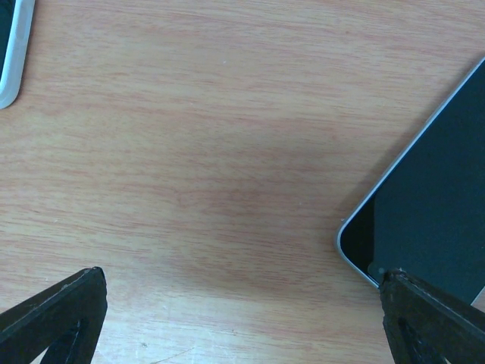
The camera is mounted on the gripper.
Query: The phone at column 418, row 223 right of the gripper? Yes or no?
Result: Yes.
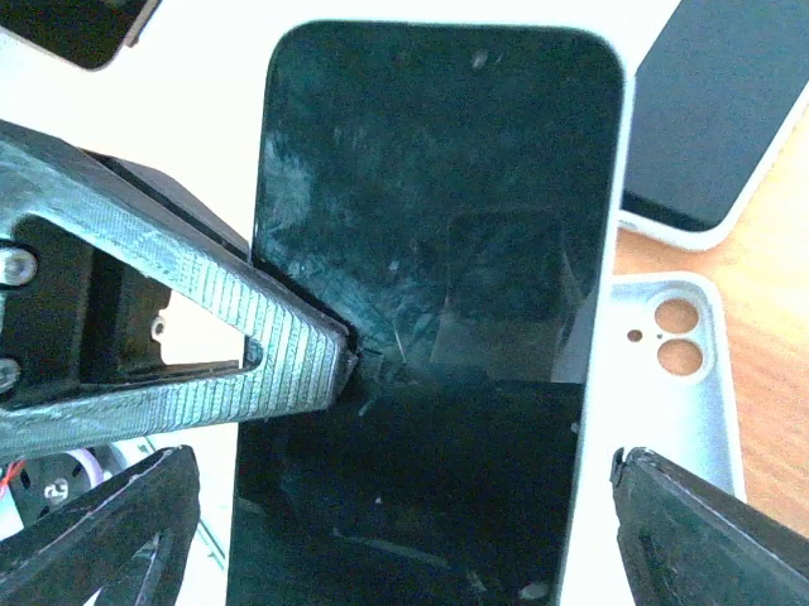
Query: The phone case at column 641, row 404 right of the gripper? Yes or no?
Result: Yes.
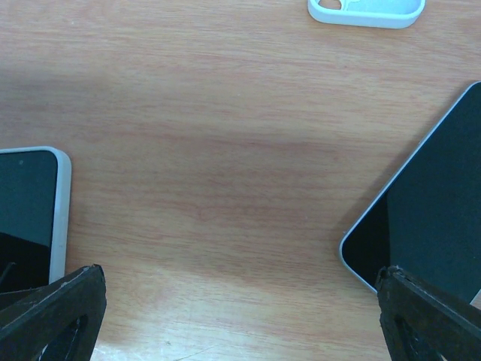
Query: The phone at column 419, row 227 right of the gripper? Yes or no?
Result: Yes.
